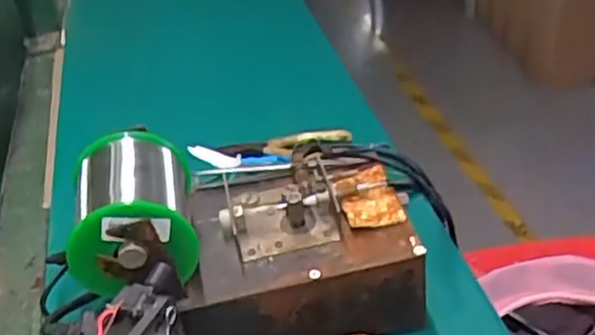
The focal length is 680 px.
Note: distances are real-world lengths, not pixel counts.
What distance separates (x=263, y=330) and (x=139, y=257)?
0.308ft

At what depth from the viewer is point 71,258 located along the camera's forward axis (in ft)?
1.191

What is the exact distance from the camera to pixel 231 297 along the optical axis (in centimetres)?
39.2

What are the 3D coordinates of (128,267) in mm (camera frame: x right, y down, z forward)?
(-91, 54, 368)

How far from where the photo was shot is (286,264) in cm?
40.5

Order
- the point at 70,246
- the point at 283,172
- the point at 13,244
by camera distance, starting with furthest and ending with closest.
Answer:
1. the point at 13,244
2. the point at 283,172
3. the point at 70,246

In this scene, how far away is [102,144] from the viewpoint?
418 millimetres

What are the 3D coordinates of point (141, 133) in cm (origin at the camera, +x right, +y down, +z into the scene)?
(-9.2, -2.0, 40.7)

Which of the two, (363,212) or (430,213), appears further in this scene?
(430,213)

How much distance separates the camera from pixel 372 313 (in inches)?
16.55

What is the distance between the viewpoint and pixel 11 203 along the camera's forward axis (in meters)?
0.595

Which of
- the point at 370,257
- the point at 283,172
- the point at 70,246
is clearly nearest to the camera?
the point at 70,246

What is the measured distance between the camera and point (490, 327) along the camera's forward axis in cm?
42.2

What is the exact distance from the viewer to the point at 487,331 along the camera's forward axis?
0.421 meters

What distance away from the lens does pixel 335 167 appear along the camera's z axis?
18.57 inches

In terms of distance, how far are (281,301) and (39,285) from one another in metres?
0.223

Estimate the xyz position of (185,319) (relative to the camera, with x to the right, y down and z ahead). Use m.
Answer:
(-0.066, 0.088, 0.395)

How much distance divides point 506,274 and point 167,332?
1.691 ft

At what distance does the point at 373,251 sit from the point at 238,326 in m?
0.093

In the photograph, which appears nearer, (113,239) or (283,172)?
(113,239)

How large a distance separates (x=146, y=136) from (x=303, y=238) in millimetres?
112
